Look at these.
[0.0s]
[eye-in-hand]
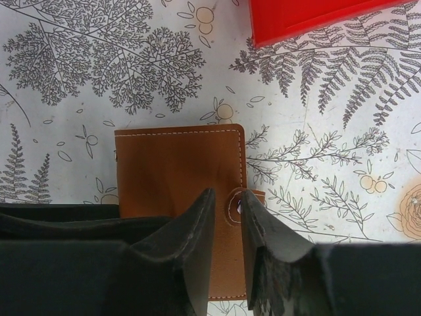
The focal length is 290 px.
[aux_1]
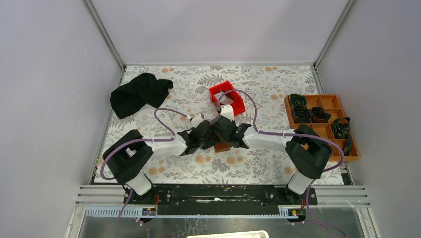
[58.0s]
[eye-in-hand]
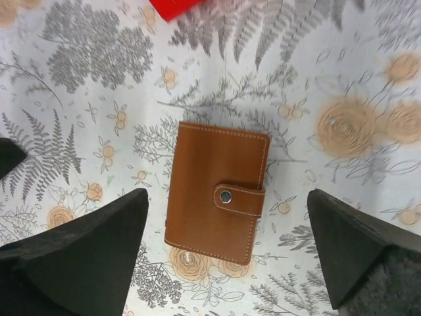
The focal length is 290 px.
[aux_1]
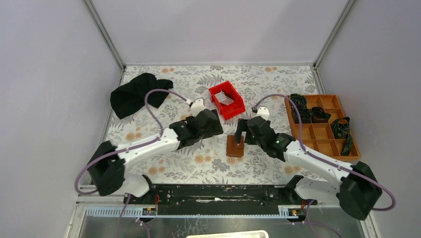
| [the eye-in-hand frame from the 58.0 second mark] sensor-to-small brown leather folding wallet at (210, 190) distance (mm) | 226 |
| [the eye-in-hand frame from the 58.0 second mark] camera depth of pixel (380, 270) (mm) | 76 |
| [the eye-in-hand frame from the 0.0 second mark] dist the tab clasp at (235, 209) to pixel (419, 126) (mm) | 135 |
